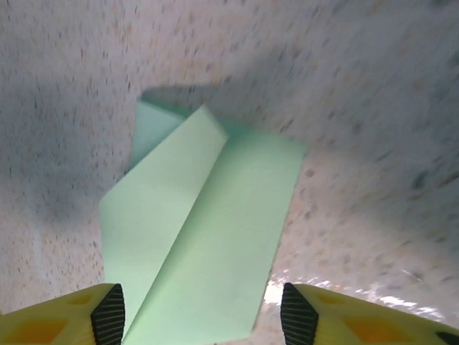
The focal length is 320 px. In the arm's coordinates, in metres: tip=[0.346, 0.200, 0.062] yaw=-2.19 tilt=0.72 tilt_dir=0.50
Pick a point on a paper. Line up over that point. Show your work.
Paper: at (192, 221)
Spot straight below the gripper: (281, 245)
Error right in the picture ~ -0.048 m
Error up in the picture ~ 0.002 m
Picture right, in the arm's axes = (cos(yaw), sin(yaw)) = (cos(-2.19), sin(-2.19)) = (-0.580, -0.814)
Picture up, in the arm's axes = (-sin(yaw), cos(yaw)) = (0.814, -0.580)
Move = error right * picture right + error up * picture up = -0.048 * (-0.580, -0.814) + 0.002 * (0.814, -0.580) = (0.029, 0.038) m
Target = tip + move = (0.346, 0.200) + (0.029, 0.038) = (0.375, 0.238) m
Length of the move = sqrt(0.029**2 + 0.038**2) = 0.048 m
Already lined up (within 0.02 m)? 0.048 >= 0.02, so no
